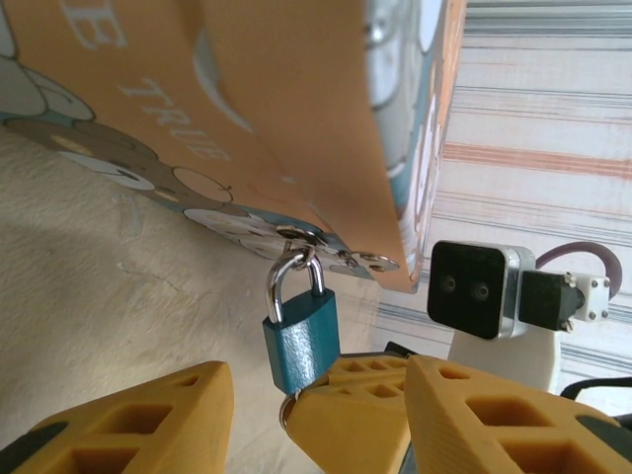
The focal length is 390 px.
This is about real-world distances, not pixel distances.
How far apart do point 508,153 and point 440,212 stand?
0.489 ft

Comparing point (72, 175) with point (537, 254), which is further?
point (537, 254)

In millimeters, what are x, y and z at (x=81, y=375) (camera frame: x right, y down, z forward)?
(-59, 36, 98)

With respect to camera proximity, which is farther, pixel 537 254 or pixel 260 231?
pixel 537 254

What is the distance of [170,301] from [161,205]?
0.033m

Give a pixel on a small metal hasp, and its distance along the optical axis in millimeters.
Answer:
[308,238], 109 millimeters

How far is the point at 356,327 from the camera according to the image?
0.470 metres

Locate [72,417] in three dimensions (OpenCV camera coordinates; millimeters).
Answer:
(-42, 31, 66)

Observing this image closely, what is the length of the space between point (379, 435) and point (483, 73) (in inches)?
28.38

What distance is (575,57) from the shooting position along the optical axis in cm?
63.8

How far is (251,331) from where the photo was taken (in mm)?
189

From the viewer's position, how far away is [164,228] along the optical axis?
0.387 feet

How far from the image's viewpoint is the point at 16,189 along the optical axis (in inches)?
2.98

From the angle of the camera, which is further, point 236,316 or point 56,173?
point 236,316

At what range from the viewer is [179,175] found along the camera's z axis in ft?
0.266

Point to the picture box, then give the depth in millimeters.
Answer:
(248, 110), 49 millimeters

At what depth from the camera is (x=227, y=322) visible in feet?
0.545

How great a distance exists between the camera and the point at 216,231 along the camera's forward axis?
5.61 inches

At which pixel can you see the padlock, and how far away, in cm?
[301, 341], 11.1 cm

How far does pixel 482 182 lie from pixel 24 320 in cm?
69.3
